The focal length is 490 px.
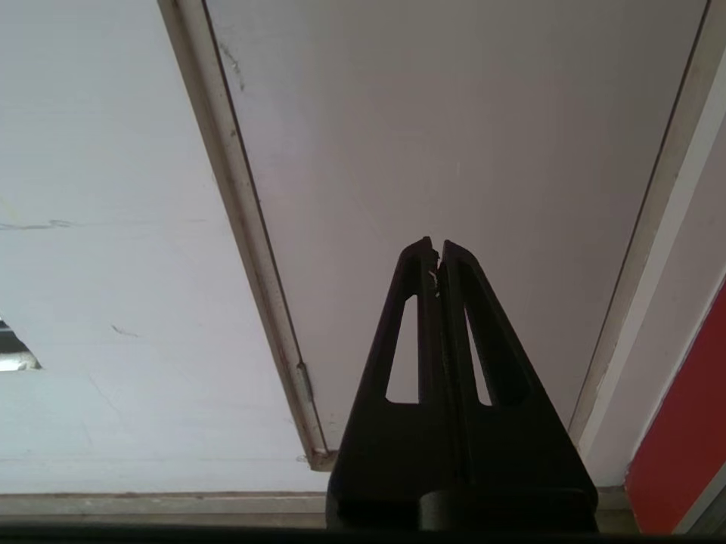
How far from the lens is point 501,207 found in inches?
25.19

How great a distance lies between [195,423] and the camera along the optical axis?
0.97 m

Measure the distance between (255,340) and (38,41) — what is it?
469 mm

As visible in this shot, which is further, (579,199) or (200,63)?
(579,199)

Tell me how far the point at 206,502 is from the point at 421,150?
3.291ft

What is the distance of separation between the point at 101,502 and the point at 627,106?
1364 millimetres

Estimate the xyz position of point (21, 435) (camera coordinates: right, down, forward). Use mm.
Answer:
(-695, 335, 1042)

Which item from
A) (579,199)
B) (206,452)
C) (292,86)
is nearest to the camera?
(292,86)

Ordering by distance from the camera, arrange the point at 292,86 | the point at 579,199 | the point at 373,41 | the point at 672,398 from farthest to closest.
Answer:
the point at 672,398 → the point at 579,199 → the point at 292,86 → the point at 373,41

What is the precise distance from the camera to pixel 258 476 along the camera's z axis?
1105 millimetres

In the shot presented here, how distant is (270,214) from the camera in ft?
2.20

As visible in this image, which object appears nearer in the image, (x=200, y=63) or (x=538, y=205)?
(x=200, y=63)

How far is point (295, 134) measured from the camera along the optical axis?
23.30 inches

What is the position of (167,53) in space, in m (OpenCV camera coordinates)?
(-0.196, -0.221, 0.512)

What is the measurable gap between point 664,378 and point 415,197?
21.00 inches

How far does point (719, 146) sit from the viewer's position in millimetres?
527

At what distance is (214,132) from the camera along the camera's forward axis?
590 millimetres

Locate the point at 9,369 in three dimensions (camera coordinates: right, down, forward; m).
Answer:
(-0.616, 0.170, 0.895)

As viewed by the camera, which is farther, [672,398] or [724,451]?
[672,398]

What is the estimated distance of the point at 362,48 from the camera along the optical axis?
1.717ft

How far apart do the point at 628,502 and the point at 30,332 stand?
1216mm

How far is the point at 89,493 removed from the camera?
1.21 meters

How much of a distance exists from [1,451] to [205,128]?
95.8 centimetres
